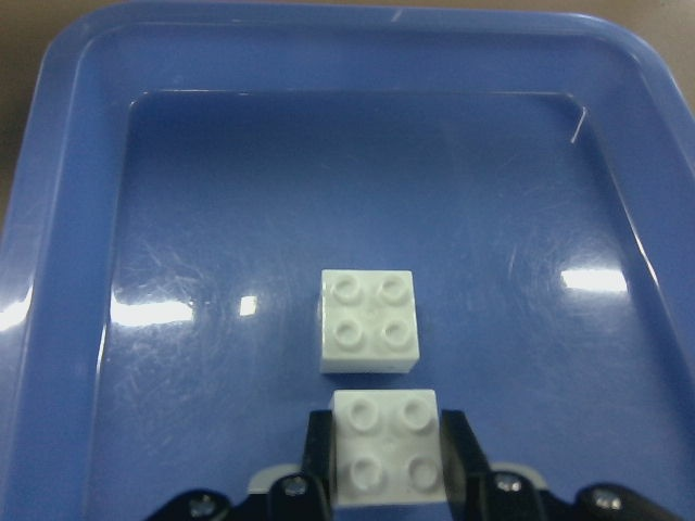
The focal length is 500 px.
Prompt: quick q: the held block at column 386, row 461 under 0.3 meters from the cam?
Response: Yes.

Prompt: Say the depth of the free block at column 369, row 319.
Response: 167 millimeters.

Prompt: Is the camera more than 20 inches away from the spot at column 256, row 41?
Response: No.

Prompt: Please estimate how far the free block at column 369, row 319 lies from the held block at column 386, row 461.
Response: 45 millimeters.

